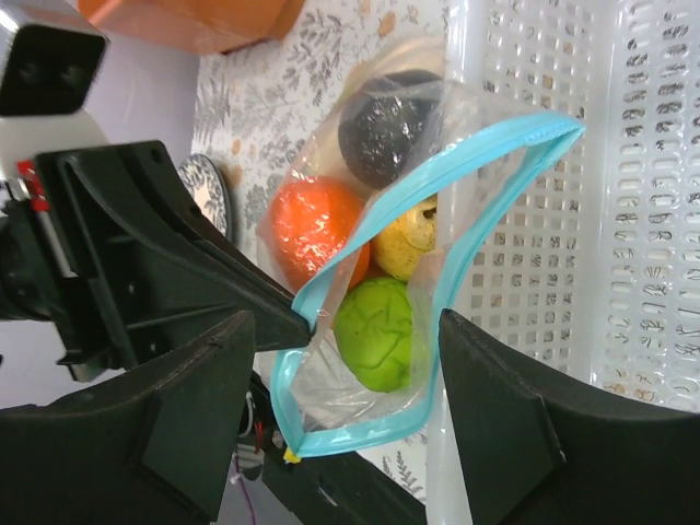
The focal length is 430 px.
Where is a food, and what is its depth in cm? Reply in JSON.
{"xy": [373, 325], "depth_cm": 24.6}
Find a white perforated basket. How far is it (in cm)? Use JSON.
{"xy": [584, 279], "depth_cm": 24.6}
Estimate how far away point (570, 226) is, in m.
0.242
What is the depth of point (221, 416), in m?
0.114
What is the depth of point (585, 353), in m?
0.248
